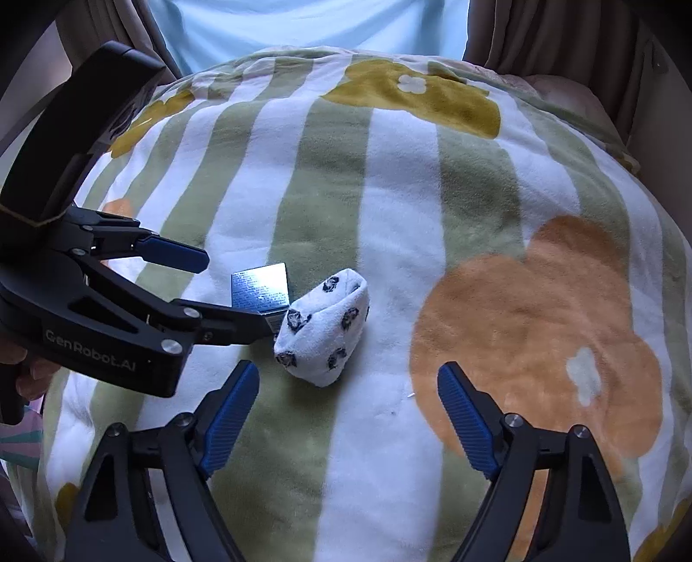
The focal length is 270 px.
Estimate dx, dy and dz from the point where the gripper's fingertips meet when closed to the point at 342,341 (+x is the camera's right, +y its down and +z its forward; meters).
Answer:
(-0.003, -0.011, 0.013)

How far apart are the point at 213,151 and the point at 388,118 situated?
21.4 cm

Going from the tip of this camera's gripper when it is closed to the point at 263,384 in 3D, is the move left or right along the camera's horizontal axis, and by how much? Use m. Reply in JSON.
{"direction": "left", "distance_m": 0.055}

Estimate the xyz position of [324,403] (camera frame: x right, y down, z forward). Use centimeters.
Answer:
(-1.4, 6.6, 15.1)

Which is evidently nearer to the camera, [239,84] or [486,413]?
[486,413]

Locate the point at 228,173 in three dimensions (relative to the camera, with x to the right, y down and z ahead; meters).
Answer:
(-0.131, -0.134, 0.249)

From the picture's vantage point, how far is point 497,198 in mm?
188

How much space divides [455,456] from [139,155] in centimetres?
54.8

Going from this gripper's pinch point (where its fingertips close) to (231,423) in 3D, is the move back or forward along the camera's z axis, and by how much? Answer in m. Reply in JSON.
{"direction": "back", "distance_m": 0.047}

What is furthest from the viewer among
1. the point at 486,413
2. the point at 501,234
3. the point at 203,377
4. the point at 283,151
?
the point at 283,151

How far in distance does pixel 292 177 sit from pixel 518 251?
212 millimetres

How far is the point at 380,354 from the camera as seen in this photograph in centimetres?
16.6

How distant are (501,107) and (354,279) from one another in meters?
0.33

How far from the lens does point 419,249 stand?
191 mm

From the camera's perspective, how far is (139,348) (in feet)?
0.19

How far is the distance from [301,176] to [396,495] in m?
0.26

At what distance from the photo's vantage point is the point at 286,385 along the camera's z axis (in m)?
0.16

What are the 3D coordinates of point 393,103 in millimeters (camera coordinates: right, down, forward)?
(57, -233, 258)

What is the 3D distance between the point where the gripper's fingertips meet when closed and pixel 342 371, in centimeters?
3.3

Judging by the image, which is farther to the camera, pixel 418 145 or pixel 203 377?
pixel 418 145

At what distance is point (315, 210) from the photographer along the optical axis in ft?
0.70

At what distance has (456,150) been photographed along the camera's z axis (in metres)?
0.20

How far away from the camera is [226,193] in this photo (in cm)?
23.7

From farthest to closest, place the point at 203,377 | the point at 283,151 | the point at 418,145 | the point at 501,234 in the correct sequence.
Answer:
the point at 283,151, the point at 418,145, the point at 501,234, the point at 203,377

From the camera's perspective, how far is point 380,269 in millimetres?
188

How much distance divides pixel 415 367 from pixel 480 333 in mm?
53

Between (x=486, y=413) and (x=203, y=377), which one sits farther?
(x=203, y=377)
